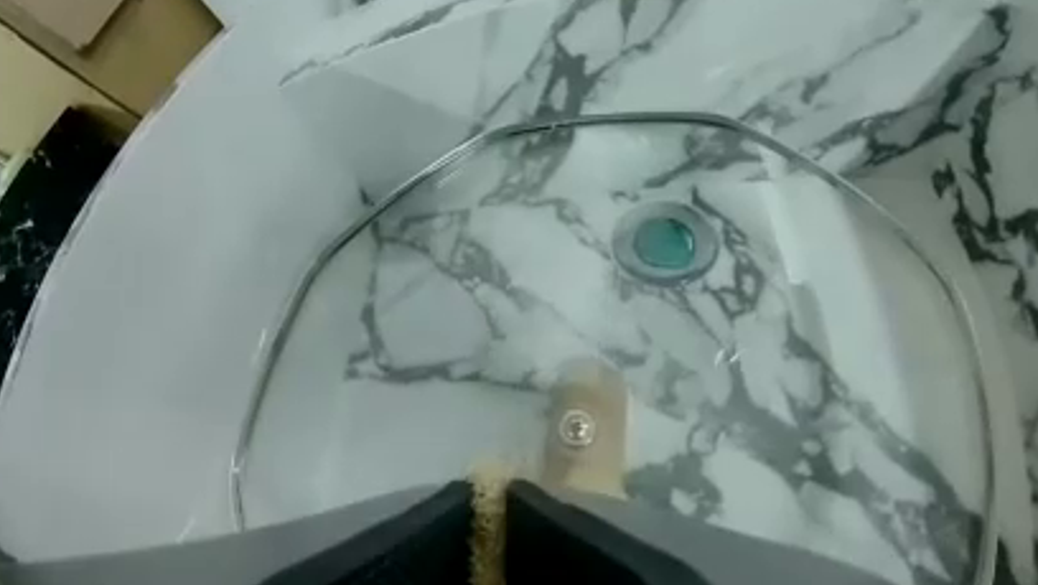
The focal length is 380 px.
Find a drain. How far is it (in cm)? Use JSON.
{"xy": [665, 242], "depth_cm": 20.9}
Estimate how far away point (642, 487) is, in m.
0.155
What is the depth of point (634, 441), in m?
0.166
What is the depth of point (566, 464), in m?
0.149
